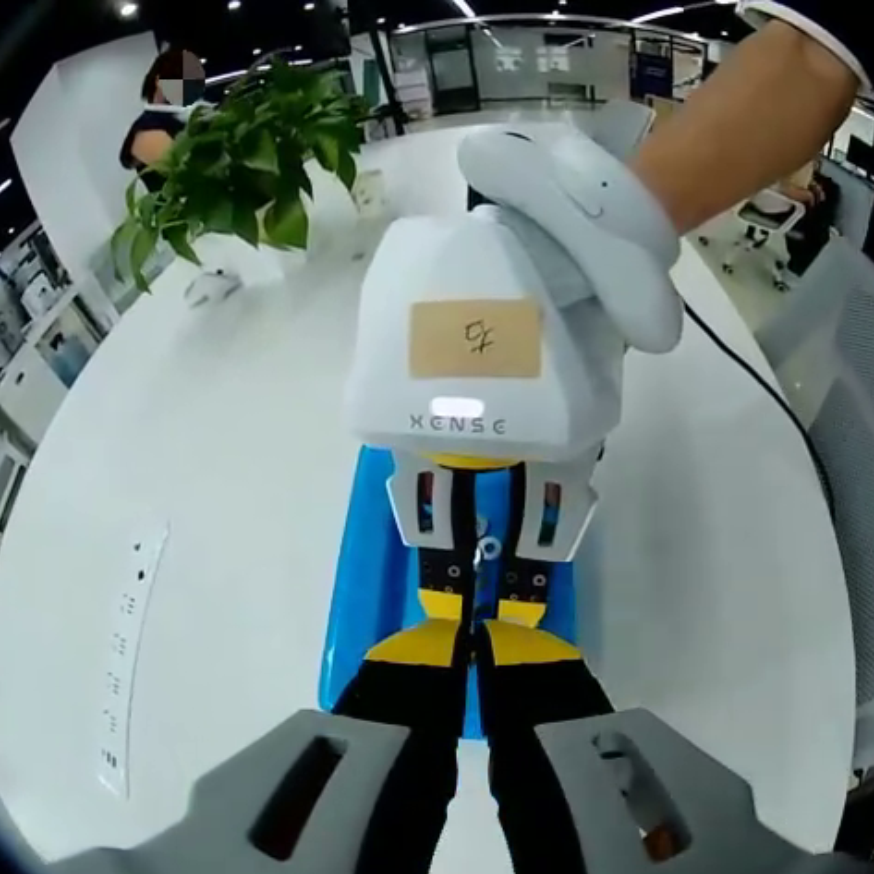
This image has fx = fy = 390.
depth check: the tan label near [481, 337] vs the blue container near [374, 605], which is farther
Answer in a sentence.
The farther one is the blue container.
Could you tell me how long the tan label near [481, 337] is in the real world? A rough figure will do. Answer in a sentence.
I'd guess 25 millimeters.
